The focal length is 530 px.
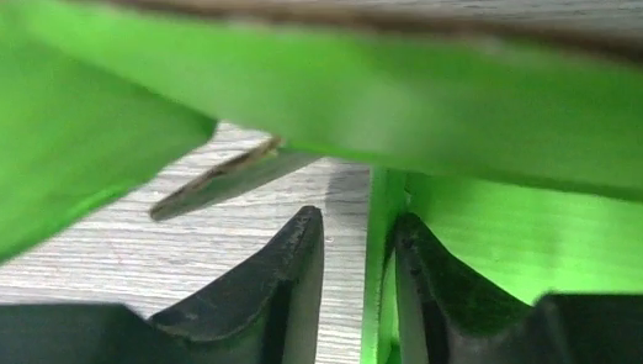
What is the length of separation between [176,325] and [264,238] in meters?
0.095

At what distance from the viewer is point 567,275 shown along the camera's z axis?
0.144 metres

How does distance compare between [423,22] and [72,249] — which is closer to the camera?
[423,22]

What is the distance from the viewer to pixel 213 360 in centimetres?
4.9

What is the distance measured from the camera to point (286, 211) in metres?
0.164

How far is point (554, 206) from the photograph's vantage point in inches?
5.42

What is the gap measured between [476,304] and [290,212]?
0.295ft

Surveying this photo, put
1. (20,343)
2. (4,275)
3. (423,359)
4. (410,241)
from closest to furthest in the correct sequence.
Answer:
(20,343) → (423,359) → (410,241) → (4,275)

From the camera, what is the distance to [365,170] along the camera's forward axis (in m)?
0.152

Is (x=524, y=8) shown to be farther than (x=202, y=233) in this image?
No

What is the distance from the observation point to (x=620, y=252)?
137 mm

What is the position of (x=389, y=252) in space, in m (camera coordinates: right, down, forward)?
(0.019, 0.019, 0.145)

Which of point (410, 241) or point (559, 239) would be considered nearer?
point (410, 241)

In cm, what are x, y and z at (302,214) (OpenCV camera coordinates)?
(-0.5, 0.8, 14.3)

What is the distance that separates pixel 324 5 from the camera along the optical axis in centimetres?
13.7

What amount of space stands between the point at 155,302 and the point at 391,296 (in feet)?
0.286

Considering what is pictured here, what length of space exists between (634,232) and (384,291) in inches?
2.70

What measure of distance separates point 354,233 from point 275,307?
0.256 feet

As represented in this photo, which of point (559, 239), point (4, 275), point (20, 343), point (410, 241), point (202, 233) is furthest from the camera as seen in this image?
point (4, 275)

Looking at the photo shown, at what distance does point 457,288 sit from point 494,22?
2.81 inches

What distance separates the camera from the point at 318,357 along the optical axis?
0.595ft

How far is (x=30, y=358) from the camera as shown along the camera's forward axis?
0.110ft

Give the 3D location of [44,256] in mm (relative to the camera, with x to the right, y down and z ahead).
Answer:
(-99, 26, 200)
